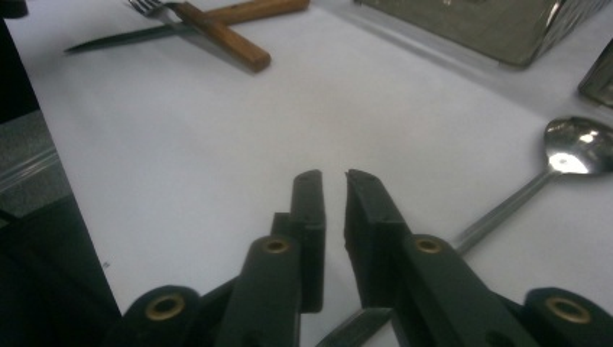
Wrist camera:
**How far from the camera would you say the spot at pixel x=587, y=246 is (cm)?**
12.5 centimeters

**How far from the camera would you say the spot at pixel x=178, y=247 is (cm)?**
14.1 centimeters

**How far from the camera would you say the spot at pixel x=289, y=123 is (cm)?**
18.3 centimeters

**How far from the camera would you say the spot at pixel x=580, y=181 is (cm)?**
14.3 centimeters

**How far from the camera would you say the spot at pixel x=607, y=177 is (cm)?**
14.3 centimeters

